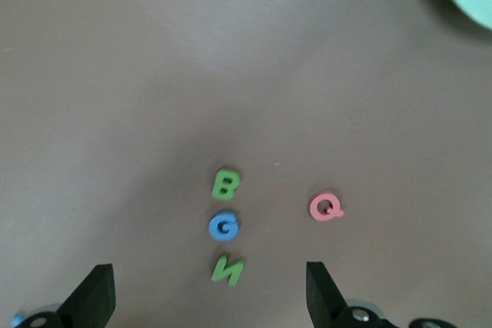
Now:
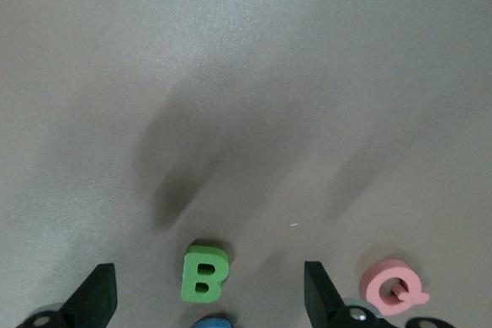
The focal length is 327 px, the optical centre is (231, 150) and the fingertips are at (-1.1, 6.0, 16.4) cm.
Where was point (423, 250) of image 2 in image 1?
[343, 186]
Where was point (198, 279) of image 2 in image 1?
[222, 185]
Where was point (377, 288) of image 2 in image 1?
[316, 204]
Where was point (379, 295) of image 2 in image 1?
[317, 209]
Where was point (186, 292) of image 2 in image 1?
[214, 192]
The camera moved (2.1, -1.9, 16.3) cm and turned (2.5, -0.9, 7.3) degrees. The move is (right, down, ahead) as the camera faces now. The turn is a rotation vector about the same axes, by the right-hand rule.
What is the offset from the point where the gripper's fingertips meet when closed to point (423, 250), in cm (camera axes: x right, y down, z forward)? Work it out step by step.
In image 1: (343, 186)
Lens distortion: small
Corrected for the turn = (343, 186) rotated by (-2.5, 0.9, -7.3) degrees = (354, 186)
Shift in x = 354 - 423 = -69 px
Pixels from centre = 354 - 231 = 123 px
Depth = (focal length · move right - pixels from centre · move ahead) / shift = (327 · 2.1 - 123 · 16.3) / (-69) = (686.7 - 2004.9) / (-69) = -1318.2 / (-69) = 19.1 cm
Right of the camera ≈ 11.4 cm
Down from the camera ≈ 5.9 cm
From the fingertips = (right, down, depth) - fingertips = (11.4, 5.9, 19.1) - (-1.1, 6.0, 16.4) = (12.5, -0.1, 2.7) cm
If I closed now, would that point be between the fingertips? no
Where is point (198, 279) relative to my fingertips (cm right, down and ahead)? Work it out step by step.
In image 1: (222, 185)
Lens distortion: small
Corrected for the turn = (222, 185) rotated by (-2.5, 0.9, -7.3) degrees = (233, 200)
Shift in y = 200 - 279 = -79 px
Pixels from centre = 200 - 150 = 50 px
Depth = (focal length · move down - pixels from centre · move ahead) / shift = (327 · (-1.9) - 50 · 16.3) / (-79) = (-621.3 - 815) / (-79) = -1436.3 / (-79) = 18.2 cm
Right of the camera = (x - centre x) · depth / focal length = (198 - 231) · 18.2 / 327 = -1.8 cm
Down from the camera = (y - centre y) · depth / focal length = (279 - 150) · 18.2 / 327 = 7.2 cm
From the fingertips = (right, down, depth) - fingertips = (-1.8, 7.2, 18.2) - (-1.1, 6.0, 16.4) = (-0.7, 1.2, 1.8) cm
If I closed now, would that point be between the fingertips? no
